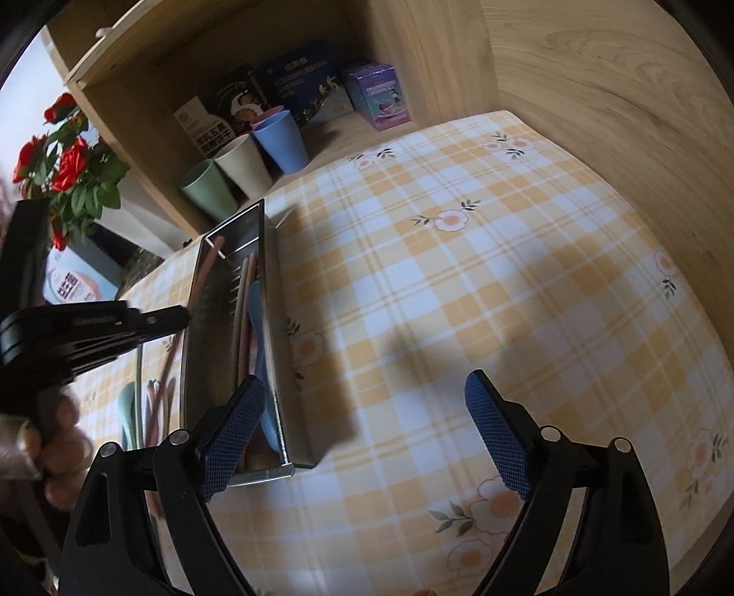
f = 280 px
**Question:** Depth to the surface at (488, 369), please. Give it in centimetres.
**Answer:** Maybe 16 centimetres.

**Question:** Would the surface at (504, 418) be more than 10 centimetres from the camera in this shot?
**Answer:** no

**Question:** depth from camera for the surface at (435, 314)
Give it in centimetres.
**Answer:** The camera is 20 centimetres from the surface at (435, 314).

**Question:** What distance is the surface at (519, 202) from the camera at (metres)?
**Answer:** That's 0.23 metres.

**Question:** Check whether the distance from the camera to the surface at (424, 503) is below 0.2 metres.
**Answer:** yes

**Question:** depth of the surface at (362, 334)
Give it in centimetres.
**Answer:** Roughly 21 centimetres.

